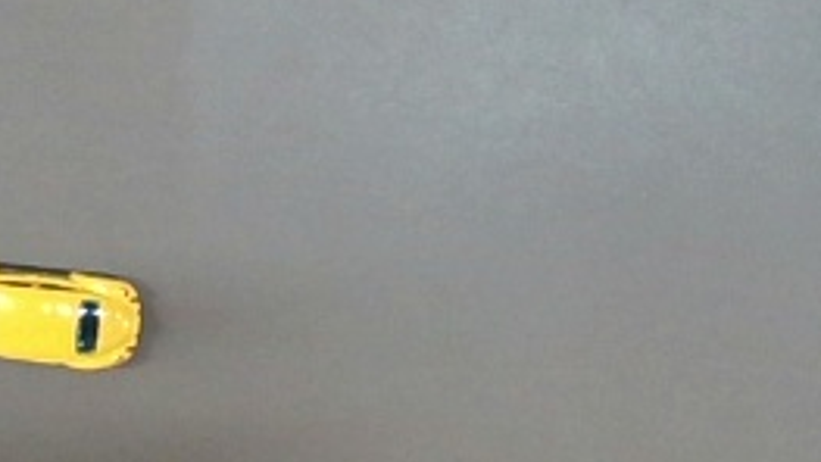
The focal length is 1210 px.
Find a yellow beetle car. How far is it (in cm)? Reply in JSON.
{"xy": [35, 313], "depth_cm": 57.0}
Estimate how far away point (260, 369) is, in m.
0.602
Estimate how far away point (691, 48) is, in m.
0.588
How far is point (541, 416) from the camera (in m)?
0.603
